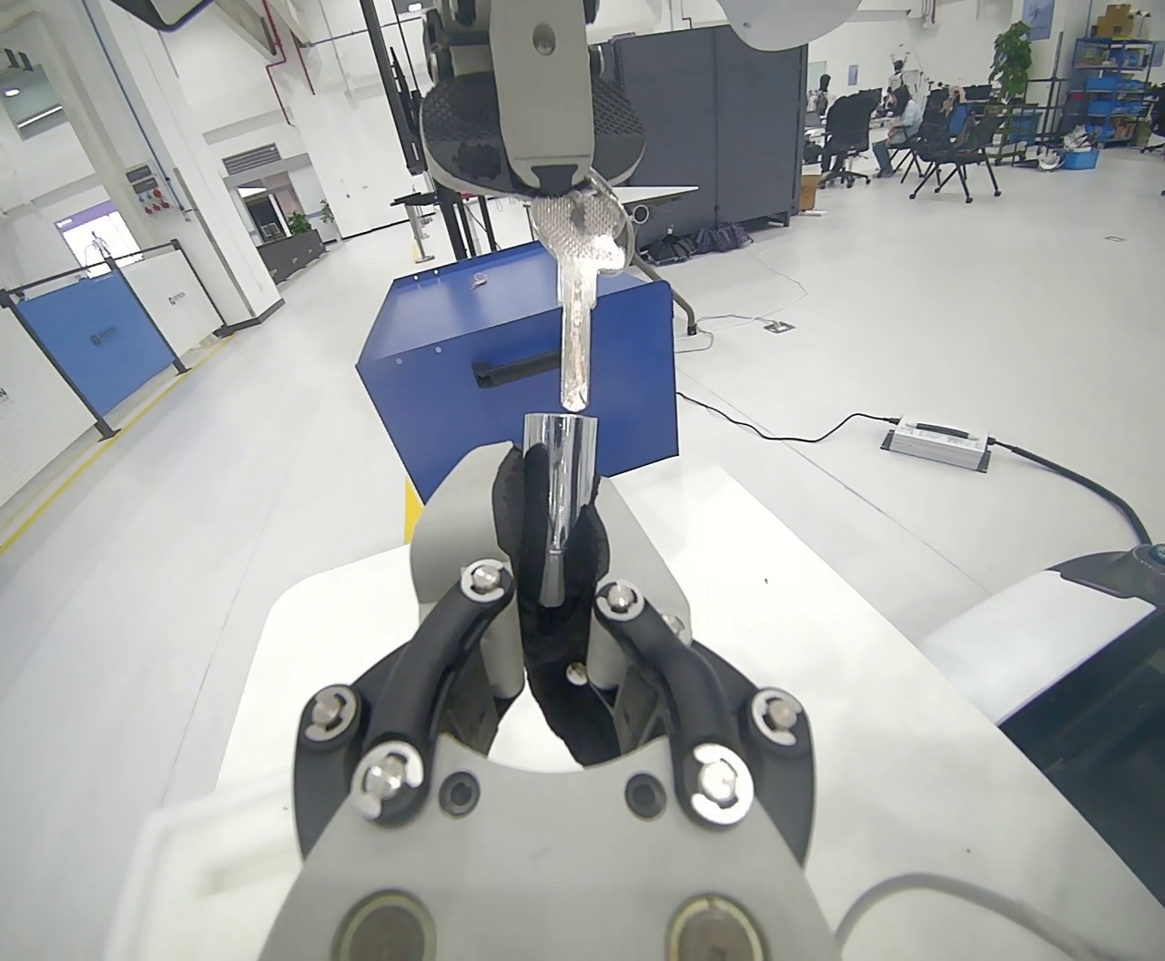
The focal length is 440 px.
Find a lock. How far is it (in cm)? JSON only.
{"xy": [561, 492], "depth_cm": 11.8}
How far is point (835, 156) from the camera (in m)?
4.929
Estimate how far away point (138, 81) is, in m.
3.536
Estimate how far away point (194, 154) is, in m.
4.273
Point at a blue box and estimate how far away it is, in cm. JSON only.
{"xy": [517, 362], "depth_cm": 53.6}
